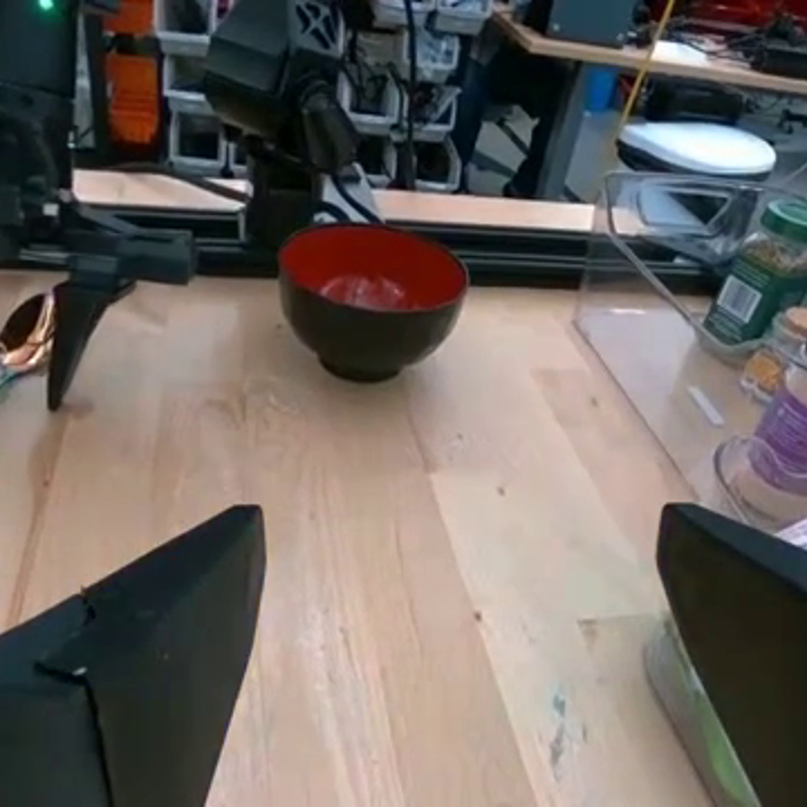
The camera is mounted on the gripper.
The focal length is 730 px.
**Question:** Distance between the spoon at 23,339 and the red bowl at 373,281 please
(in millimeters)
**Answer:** I get 215 millimeters.

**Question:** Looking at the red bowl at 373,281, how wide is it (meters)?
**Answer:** 0.101 meters

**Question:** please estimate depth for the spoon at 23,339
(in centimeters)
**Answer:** It's roughly 41.8 centimeters from the lens.

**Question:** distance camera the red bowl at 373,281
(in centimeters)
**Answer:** 47.9 centimeters, roughly.

